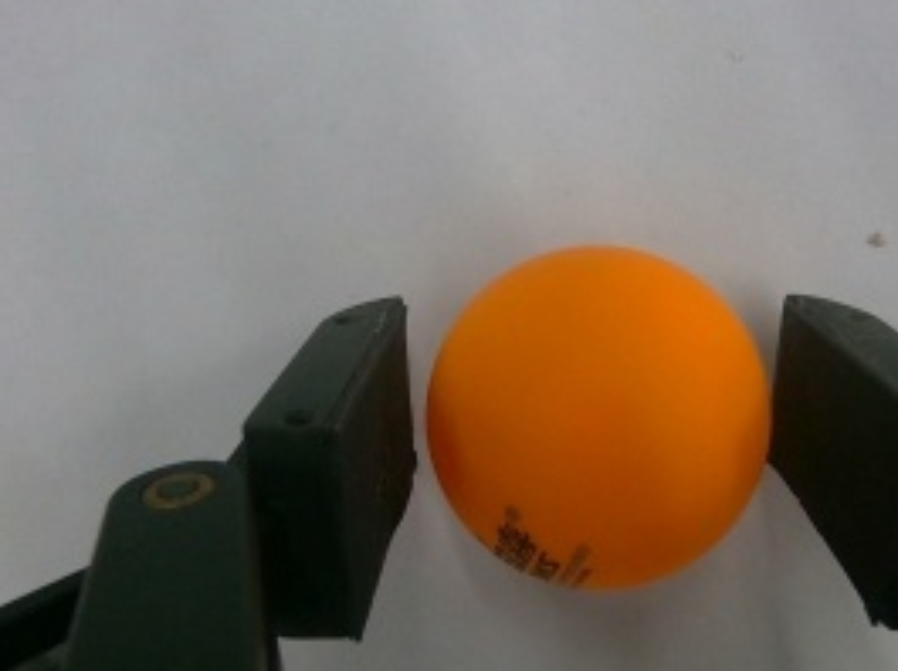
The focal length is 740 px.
The real-world width of the orange ball at column 598, row 411 is close to 36 mm.
Measured from the camera, the orange ball at column 598, row 411 is 74 mm away.
